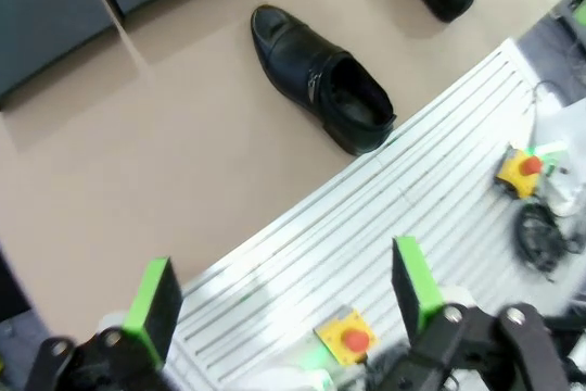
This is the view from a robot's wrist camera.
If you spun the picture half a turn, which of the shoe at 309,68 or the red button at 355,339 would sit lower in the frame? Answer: the shoe
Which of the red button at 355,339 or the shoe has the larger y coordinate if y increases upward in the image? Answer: the shoe
